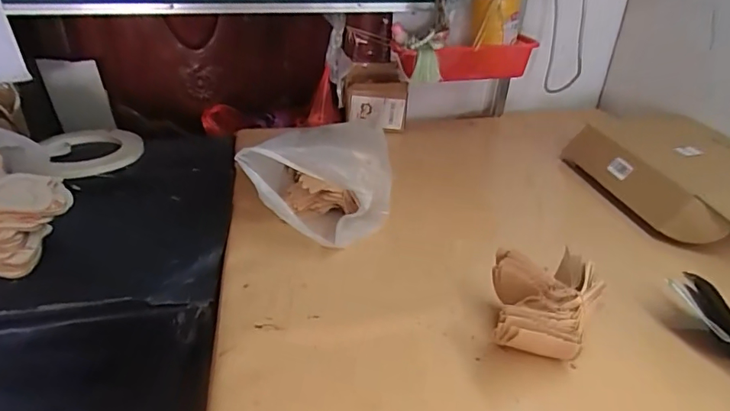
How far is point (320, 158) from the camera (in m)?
0.782
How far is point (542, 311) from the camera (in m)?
0.567
